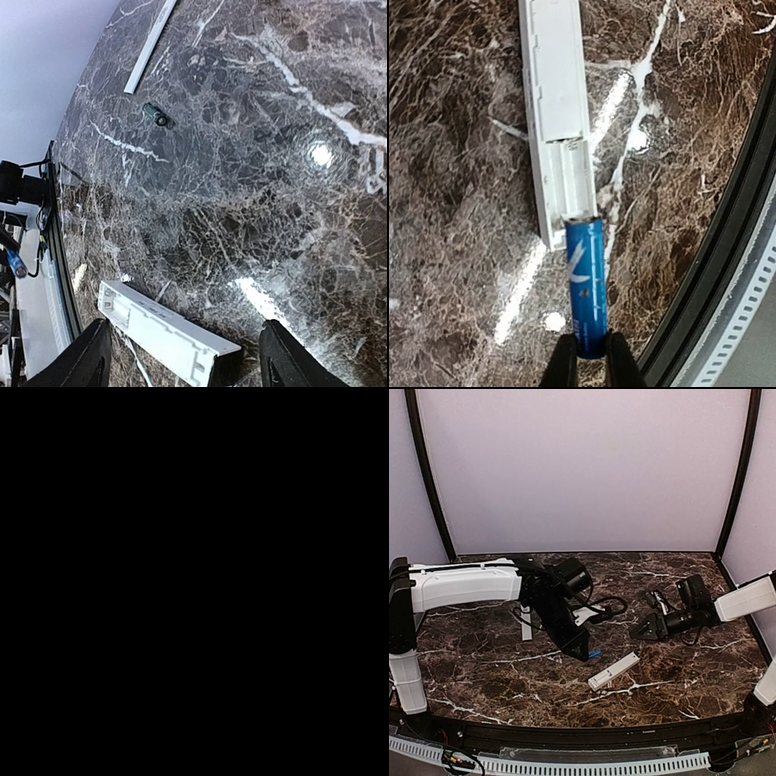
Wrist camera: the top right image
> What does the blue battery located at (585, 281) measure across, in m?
About 0.010 m, judging by the image.
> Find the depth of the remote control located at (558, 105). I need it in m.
0.162 m, roughly.
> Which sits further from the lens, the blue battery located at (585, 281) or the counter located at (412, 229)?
The counter, I'd say.
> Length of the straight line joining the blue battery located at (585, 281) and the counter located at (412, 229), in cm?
Around 12.2 cm, point to point.
